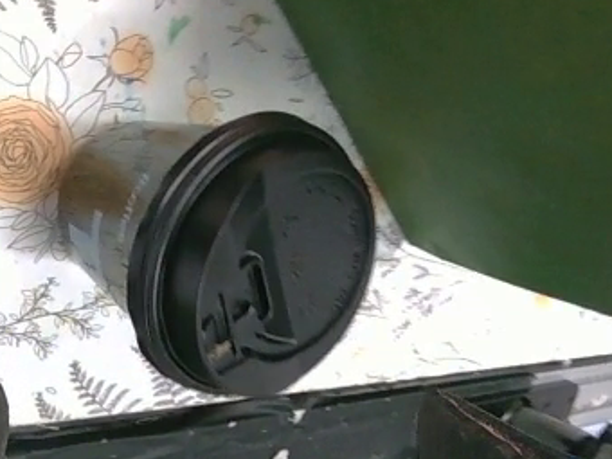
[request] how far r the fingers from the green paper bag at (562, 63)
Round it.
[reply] about 15 cm
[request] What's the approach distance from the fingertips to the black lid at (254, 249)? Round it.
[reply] about 6 cm
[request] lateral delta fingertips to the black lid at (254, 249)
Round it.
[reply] 1 cm to the right
